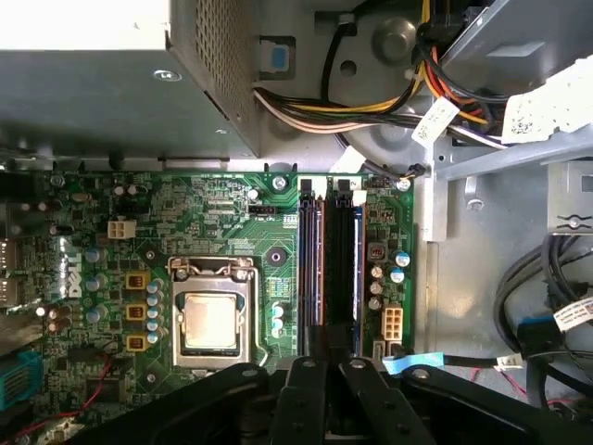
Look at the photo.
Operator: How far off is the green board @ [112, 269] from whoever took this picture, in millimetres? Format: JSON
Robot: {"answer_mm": 217}
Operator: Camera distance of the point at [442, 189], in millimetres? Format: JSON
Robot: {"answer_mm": 218}
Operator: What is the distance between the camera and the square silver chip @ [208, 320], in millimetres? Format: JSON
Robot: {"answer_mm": 213}
